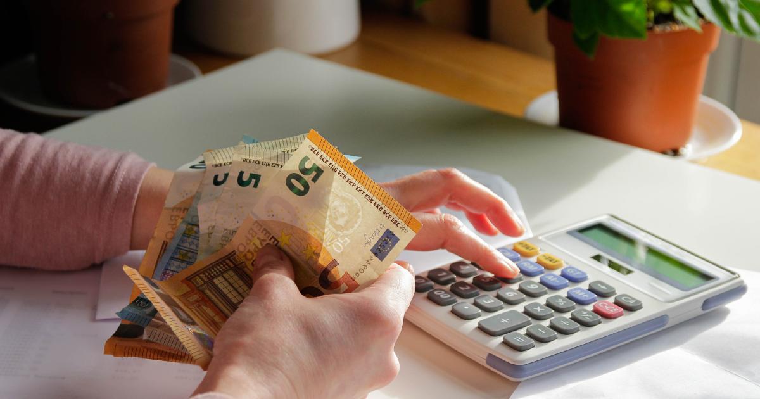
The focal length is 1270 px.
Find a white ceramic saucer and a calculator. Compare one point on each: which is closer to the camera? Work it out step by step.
White ceramic saucer: pixel (703, 136), depth ≈ 95.5 cm
Calculator: pixel (567, 297), depth ≈ 65.8 cm
Compare the depths: 65.8 < 95.5
Closer: calculator
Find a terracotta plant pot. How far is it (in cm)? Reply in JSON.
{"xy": [632, 84], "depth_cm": 89.7}
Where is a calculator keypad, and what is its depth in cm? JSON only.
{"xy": [517, 292], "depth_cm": 66.1}
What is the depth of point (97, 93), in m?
1.18
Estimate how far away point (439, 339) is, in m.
0.65
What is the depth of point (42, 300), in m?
0.70
